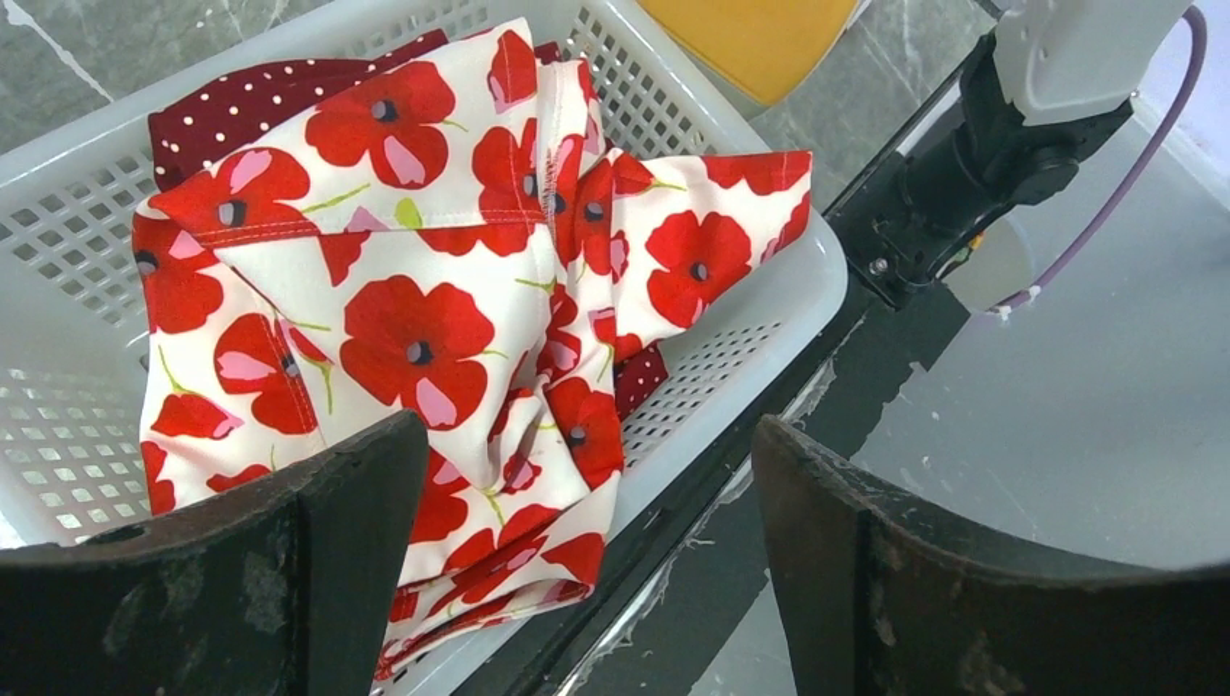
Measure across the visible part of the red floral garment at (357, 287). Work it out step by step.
Physical size ≈ 19.6 cm
Edges: (180, 185), (620, 439)
Size in pixels = √((620 - 180)² + (439 - 185)²) = 508 px
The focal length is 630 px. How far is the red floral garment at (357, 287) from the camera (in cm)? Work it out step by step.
Depth = focal length · physical size / size in pixels = 630 · 19.6 / 508 = 24.3 cm
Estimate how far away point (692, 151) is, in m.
0.342
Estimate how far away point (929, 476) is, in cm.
41.5
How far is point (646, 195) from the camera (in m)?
0.327
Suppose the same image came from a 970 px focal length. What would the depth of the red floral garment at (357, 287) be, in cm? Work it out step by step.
Depth = focal length · physical size / size in pixels = 970 · 19.6 / 508 = 37.4 cm
